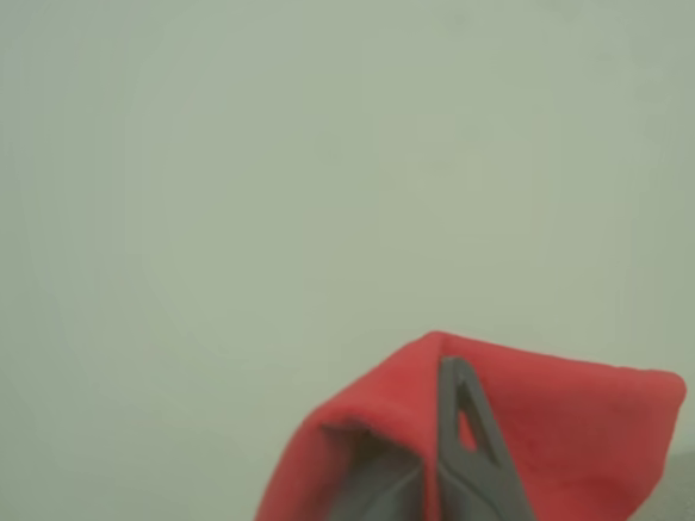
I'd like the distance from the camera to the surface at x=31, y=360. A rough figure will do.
approx. 64 cm
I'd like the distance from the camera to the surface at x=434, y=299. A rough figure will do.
approx. 55 cm
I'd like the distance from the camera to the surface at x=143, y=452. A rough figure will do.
approx. 65 cm
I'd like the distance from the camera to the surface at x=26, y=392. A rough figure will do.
approx. 65 cm
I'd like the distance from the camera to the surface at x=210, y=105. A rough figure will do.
approx. 55 cm
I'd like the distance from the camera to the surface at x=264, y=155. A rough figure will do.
approx. 55 cm
